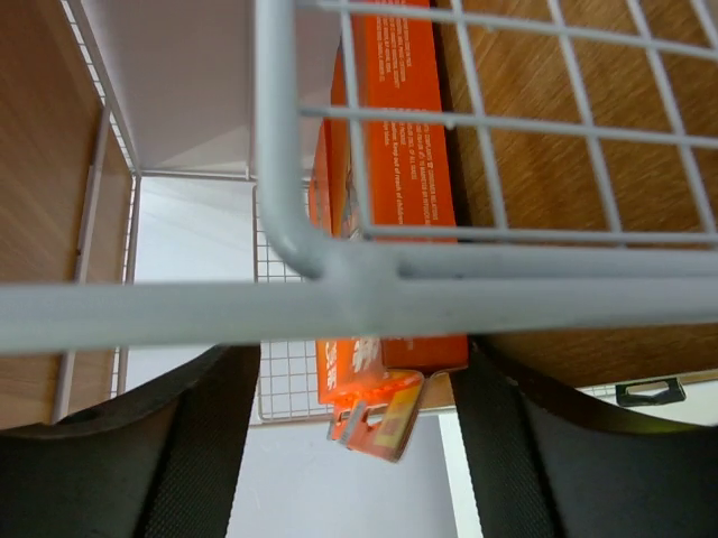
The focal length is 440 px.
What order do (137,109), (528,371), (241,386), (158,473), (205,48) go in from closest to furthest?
(158,473)
(528,371)
(241,386)
(205,48)
(137,109)

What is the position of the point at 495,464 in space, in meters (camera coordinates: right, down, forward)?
(0.031, 0.044, 0.098)

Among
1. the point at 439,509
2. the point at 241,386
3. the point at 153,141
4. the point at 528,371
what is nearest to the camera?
the point at 528,371

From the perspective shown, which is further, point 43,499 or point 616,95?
point 616,95

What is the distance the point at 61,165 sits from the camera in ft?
0.67

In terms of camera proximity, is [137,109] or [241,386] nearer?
[241,386]

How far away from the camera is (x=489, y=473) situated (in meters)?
0.10

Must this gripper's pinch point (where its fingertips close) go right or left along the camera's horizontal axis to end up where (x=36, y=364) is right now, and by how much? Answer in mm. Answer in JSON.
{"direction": "left", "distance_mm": 130}

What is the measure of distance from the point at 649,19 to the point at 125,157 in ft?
1.07

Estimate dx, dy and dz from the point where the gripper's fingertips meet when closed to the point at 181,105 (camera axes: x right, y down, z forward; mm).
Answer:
(-112, -127, 133)

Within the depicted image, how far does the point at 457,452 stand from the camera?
0.69 meters

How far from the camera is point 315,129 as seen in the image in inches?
12.08

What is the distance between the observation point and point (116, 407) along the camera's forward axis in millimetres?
80

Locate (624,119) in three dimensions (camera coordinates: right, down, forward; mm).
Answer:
(50, -28, 81)

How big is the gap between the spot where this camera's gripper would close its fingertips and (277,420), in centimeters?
18.7

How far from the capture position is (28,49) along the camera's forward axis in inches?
6.84

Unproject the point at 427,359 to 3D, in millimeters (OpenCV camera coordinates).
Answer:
(18, 22, 109)

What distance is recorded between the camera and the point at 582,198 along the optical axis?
0.09 m

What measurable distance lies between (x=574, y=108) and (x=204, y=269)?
1.652ft

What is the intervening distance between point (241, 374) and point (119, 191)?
0.24 metres

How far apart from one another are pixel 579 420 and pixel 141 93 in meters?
0.29

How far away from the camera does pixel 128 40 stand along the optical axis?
0.768 feet

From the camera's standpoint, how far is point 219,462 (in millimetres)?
104

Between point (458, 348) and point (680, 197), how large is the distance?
0.06 meters

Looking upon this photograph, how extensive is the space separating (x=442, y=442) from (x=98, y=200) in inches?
28.21

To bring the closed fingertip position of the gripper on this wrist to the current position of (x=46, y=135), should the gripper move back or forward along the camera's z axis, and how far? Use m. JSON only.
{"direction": "forward", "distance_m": 0.038}

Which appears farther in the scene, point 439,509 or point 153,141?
point 439,509
